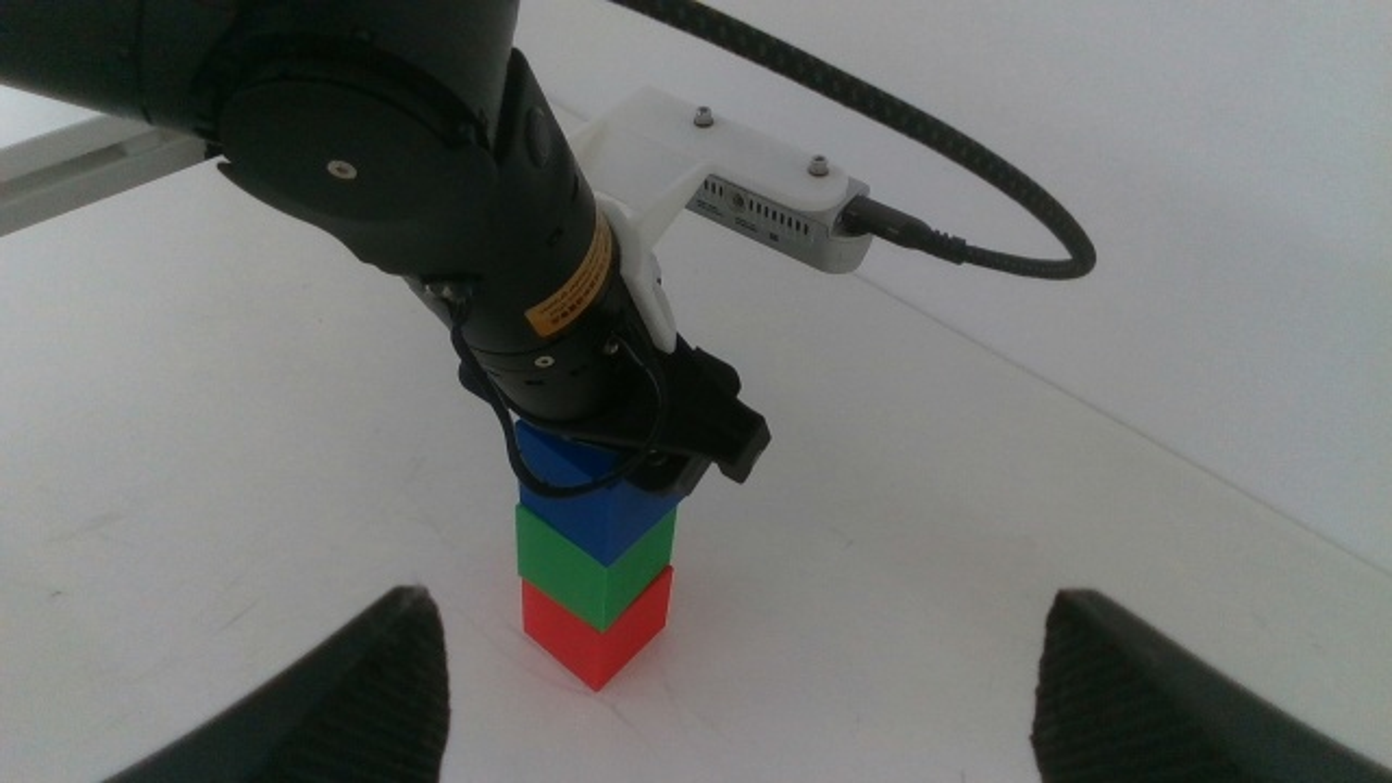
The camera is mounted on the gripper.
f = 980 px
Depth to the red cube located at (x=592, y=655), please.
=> 46.0 centimetres
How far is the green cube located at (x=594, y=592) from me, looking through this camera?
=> 42.2 centimetres
